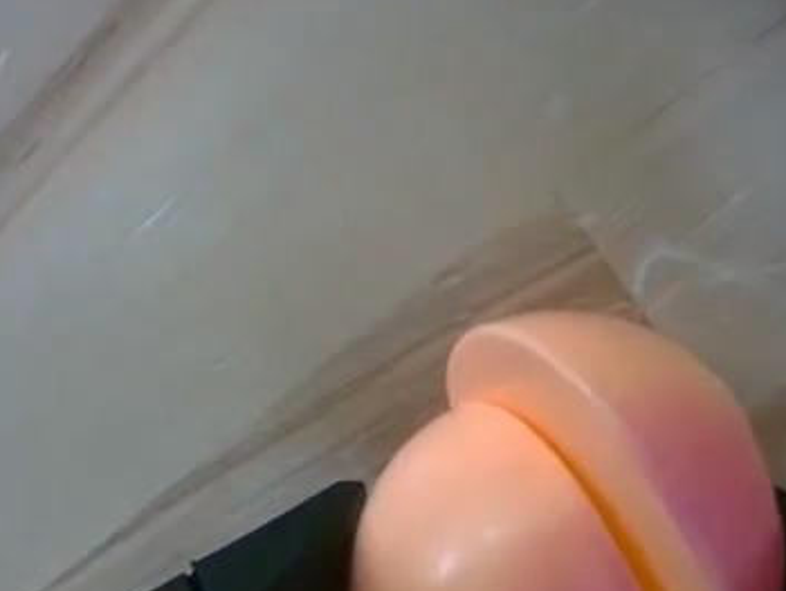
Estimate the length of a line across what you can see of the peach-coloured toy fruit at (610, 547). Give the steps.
Actual span ≈ 5.2 cm
Edges: (355, 547), (784, 547)
Span in the image = 784 - 355 = 429 px
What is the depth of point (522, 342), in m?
0.09
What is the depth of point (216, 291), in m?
0.11
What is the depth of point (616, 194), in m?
0.10
